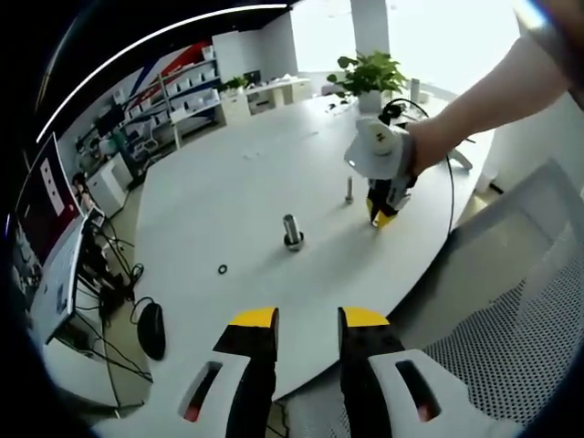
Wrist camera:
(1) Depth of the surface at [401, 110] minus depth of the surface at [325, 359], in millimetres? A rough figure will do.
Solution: 577 millimetres
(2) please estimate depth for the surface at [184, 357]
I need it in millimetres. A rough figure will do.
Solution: 206 millimetres
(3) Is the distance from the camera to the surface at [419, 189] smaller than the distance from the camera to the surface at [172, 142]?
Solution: yes
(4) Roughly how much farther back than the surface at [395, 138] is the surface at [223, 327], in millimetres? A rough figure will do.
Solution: 59 millimetres
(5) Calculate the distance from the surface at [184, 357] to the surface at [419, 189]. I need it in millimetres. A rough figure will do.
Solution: 582 millimetres
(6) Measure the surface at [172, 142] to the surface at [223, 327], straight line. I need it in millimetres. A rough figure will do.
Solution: 5083 millimetres
